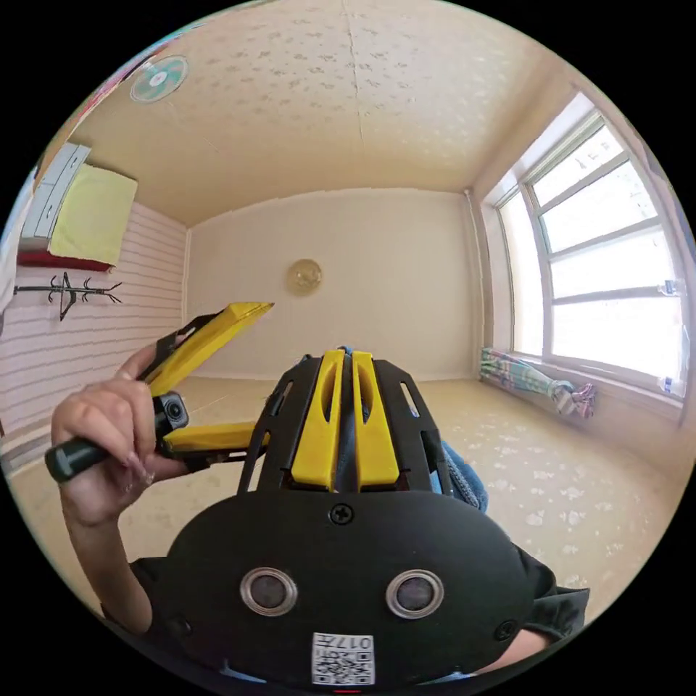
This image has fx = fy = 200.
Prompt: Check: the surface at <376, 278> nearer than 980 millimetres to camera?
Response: No.

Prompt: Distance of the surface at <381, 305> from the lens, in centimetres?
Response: 231.2

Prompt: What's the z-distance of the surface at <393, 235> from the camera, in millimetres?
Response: 2139

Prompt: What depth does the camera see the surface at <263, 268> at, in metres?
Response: 2.369

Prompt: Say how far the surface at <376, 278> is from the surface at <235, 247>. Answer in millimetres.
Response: 2009

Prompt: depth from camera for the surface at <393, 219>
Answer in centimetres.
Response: 209.3

